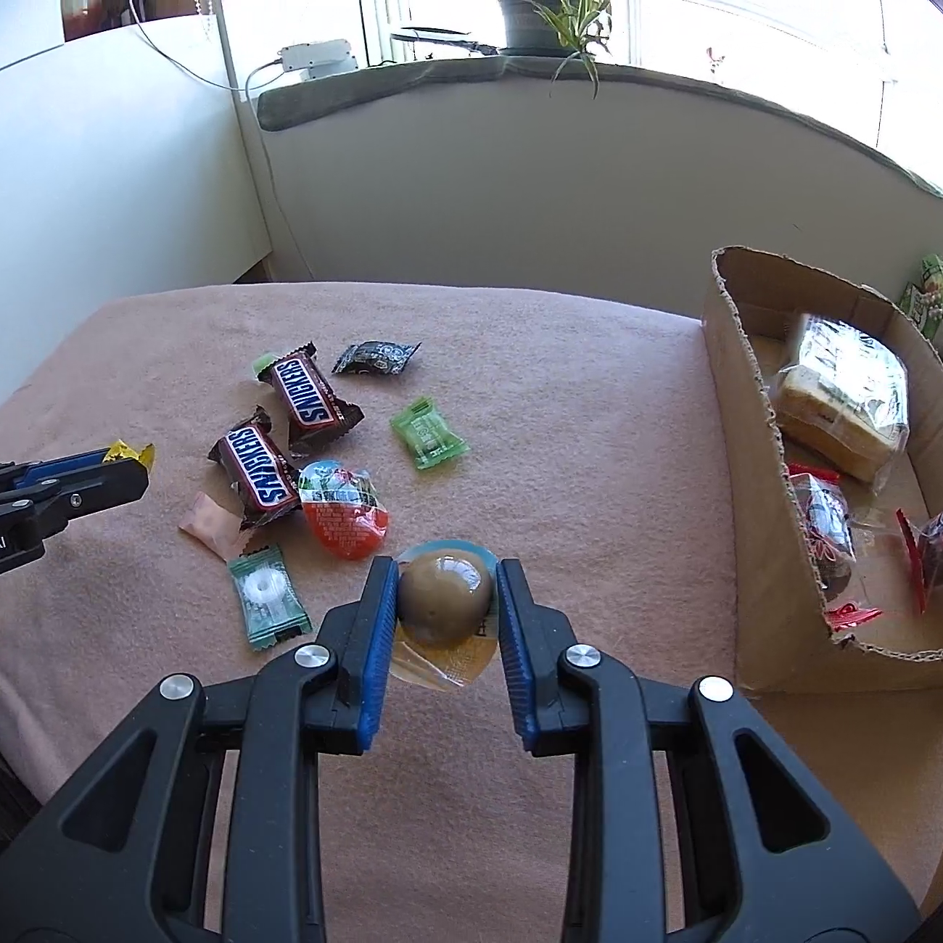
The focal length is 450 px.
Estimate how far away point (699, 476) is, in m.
0.187
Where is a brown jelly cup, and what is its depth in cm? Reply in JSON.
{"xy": [445, 597], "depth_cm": 10.8}
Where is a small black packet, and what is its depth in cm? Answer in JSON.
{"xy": [376, 356], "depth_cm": 25.5}
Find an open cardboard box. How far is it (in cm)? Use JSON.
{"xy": [748, 463], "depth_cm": 15.0}
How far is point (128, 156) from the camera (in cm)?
39.9
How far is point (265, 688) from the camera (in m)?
0.066
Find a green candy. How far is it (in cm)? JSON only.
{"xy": [427, 435], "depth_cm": 21.5}
